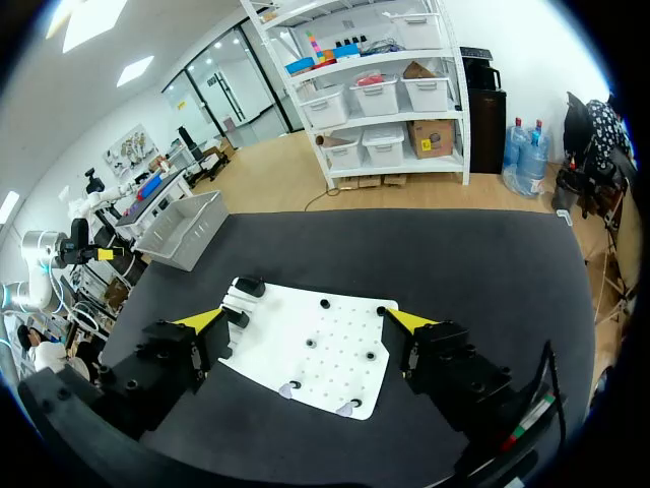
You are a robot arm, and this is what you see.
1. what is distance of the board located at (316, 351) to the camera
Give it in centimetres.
25
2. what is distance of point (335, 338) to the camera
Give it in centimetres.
26
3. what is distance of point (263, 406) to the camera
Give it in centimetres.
22
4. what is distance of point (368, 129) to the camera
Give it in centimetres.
151
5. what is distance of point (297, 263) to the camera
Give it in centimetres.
38
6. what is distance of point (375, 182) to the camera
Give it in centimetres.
162
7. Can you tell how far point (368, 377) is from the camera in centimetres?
20
